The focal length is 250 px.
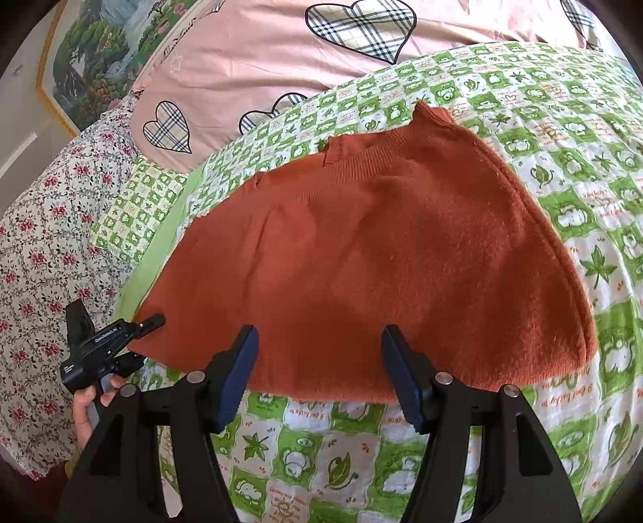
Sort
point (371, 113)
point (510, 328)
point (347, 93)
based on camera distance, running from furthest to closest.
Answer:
1. point (347, 93)
2. point (371, 113)
3. point (510, 328)

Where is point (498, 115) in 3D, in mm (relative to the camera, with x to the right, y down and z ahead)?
(197, -165, 179)

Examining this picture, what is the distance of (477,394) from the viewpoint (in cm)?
6.6

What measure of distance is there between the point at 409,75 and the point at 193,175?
65.1cm

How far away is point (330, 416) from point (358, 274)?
9.9 cm

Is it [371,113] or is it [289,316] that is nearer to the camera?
[289,316]

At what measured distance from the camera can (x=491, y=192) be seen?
0.438 feet

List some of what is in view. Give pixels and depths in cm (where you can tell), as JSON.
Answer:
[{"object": "green-and-white checked bed sheet", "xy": [563, 133]}, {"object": "framed landscape painting", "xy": [93, 52]}, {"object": "floral sheet", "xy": [40, 241]}, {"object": "rust-orange knit sweater", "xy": [382, 258], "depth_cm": 16.6}]

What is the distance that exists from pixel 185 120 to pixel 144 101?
20.4 cm

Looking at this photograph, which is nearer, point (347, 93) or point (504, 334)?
point (504, 334)

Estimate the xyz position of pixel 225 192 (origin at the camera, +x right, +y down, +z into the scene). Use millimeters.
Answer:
(-188, -148, 459)

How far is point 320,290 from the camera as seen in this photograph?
179mm

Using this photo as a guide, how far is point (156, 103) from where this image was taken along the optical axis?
48.1cm

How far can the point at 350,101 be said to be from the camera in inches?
14.44

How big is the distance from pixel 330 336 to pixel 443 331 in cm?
7.0

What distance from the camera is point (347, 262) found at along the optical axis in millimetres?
180

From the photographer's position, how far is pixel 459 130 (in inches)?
6.66

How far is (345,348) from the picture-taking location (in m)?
0.145
